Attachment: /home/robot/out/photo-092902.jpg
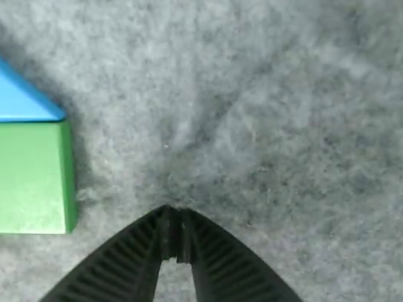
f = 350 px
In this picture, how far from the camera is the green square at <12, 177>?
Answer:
It's roughly 10.5 cm from the lens.
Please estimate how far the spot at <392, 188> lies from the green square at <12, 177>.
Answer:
The distance is about 12.0 cm.
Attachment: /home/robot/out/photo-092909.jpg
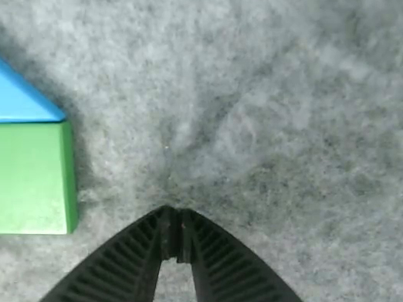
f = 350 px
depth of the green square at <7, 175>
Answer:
Approximately 10.5 cm.
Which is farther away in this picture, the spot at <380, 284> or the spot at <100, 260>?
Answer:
The spot at <380, 284> is the farther one.
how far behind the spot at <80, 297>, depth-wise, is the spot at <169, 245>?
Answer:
My estimate is 2.6 cm.
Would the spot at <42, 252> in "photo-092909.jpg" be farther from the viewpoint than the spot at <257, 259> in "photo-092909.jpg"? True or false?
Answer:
true
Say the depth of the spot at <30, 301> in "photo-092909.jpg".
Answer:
The camera is 12.8 cm from the spot at <30, 301> in "photo-092909.jpg".
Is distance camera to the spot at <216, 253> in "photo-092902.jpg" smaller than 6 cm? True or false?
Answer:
false
